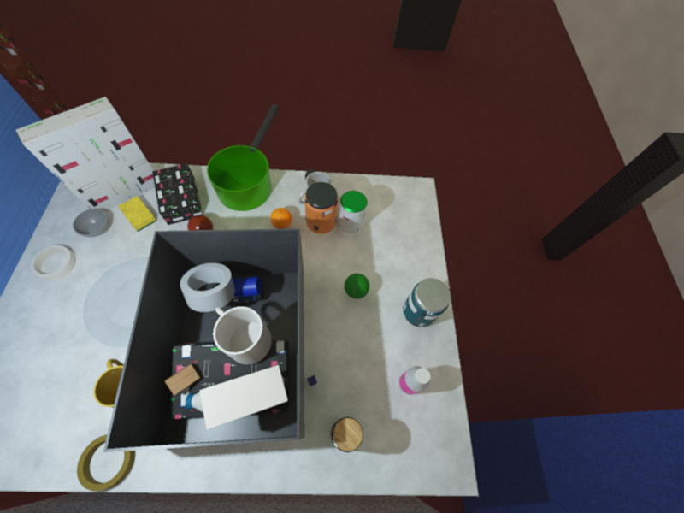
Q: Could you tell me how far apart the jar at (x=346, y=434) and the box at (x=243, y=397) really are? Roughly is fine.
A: Around 204 mm
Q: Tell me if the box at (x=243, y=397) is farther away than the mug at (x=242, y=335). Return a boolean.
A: False
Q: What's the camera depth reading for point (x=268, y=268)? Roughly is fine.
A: Around 883 mm
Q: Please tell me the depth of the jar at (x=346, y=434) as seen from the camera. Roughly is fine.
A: Around 630 mm
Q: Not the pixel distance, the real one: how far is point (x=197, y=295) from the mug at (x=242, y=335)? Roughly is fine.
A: Around 126 mm
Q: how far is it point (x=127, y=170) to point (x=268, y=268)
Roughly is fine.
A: Around 478 mm
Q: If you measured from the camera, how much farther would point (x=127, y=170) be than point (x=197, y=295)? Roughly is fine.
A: Around 230 mm
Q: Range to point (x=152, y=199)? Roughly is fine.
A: Around 999 mm
